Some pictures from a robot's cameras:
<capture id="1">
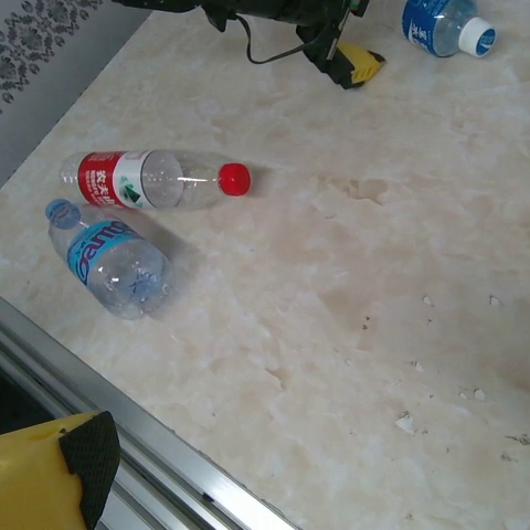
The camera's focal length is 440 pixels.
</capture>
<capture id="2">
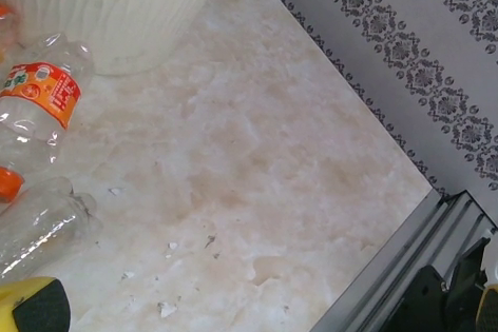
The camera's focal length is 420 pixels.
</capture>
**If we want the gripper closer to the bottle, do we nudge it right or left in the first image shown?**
left

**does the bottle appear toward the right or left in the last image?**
left

